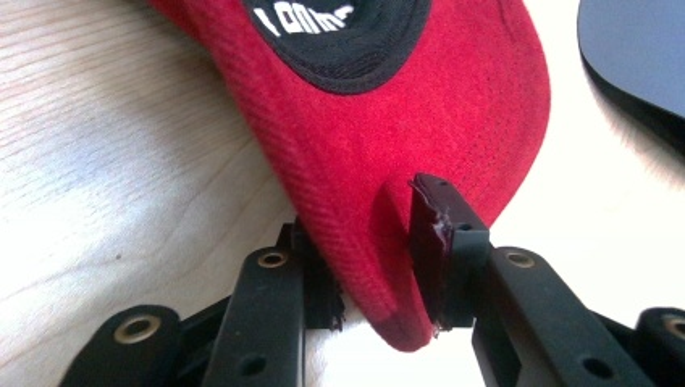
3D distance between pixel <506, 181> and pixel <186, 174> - 12.8 centimeters.
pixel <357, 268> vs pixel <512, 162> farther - Pixel <512, 162>.
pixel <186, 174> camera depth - 11.1 centimeters.
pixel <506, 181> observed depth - 15.3 centimeters.
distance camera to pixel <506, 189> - 15.2 centimeters.
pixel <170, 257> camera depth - 10.2 centimeters.
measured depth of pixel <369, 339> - 11.6 centimeters.
